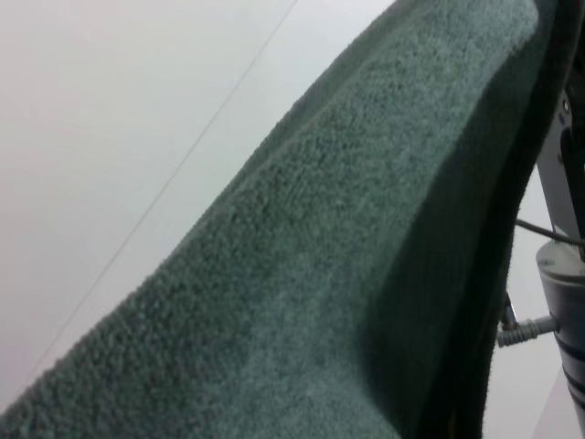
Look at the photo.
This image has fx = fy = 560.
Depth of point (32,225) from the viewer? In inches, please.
19.2 inches
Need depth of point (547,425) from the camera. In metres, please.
0.733 metres
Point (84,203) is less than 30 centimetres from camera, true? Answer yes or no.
no
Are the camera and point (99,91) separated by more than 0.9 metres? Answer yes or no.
no
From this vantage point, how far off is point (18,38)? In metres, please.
0.444 metres
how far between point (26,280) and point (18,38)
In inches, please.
8.1 inches
